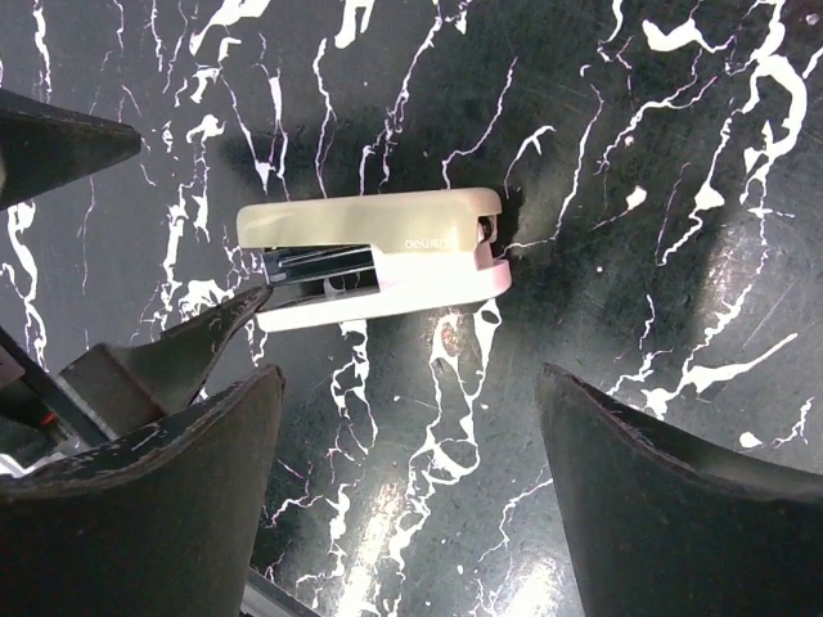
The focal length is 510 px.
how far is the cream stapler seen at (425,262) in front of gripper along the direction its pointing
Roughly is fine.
roughly 41 mm
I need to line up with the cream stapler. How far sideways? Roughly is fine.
right by 5 mm
